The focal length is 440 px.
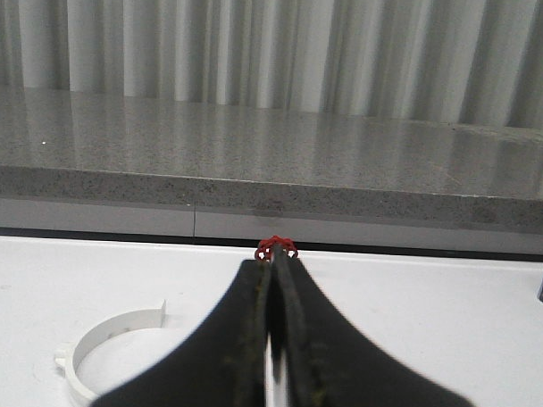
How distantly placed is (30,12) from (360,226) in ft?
3.00

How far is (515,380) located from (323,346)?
0.41 m

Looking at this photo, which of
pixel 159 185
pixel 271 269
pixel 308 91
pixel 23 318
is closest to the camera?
pixel 271 269

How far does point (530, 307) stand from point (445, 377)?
18.6 centimetres

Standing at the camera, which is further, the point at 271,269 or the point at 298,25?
the point at 298,25

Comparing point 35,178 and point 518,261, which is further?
point 518,261

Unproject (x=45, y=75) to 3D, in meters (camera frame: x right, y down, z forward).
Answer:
(-0.552, -0.313, 1.062)

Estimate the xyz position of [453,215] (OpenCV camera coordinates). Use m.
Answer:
(0.242, 0.016, 0.590)

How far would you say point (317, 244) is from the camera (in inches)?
23.83

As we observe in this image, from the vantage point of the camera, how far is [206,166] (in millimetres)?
595

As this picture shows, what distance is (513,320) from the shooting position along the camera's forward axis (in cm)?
48.2

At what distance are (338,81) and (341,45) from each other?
8.5 cm

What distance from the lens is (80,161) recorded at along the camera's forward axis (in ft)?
1.87

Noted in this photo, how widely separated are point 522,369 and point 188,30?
2.971 ft

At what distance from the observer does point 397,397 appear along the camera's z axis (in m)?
0.06

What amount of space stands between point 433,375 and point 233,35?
0.86 m

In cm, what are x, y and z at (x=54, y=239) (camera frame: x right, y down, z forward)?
(-27.9, 4.6, 57.0)

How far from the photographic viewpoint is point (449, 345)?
17.13 inches

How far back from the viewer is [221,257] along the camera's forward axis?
1.842 feet

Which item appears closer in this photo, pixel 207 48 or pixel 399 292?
pixel 399 292

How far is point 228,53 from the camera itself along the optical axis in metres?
1.02

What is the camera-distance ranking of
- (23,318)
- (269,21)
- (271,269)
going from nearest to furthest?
(271,269) < (23,318) < (269,21)

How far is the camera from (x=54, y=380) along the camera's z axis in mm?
357
